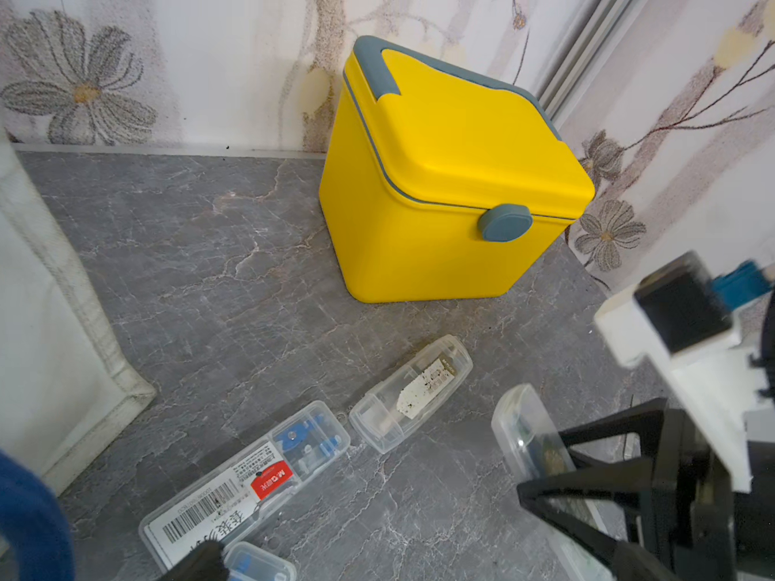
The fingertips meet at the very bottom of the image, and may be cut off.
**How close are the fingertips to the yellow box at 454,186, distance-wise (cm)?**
23.1 centimetres.

